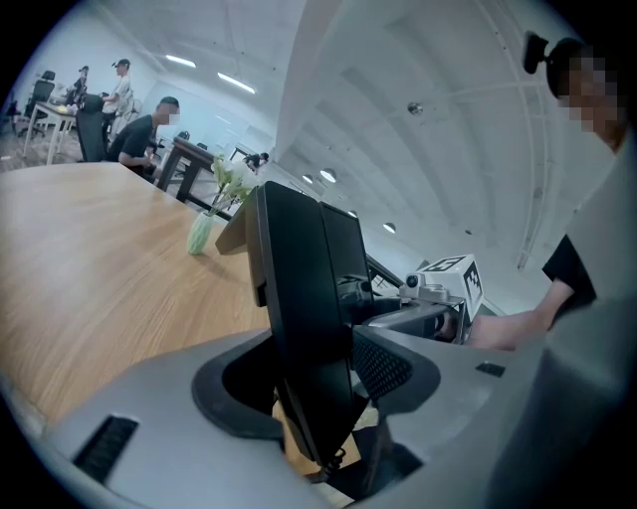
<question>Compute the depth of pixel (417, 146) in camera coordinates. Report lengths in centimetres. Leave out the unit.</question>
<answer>255.7</answer>
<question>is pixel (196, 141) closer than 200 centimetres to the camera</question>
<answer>Nope.</answer>
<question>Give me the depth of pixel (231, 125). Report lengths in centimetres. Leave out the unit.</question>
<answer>334.5</answer>
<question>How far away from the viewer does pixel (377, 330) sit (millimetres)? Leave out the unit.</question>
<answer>80</answer>
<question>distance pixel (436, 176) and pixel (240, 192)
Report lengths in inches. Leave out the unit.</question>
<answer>177.3</answer>
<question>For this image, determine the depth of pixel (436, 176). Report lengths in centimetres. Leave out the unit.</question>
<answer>295.3</answer>
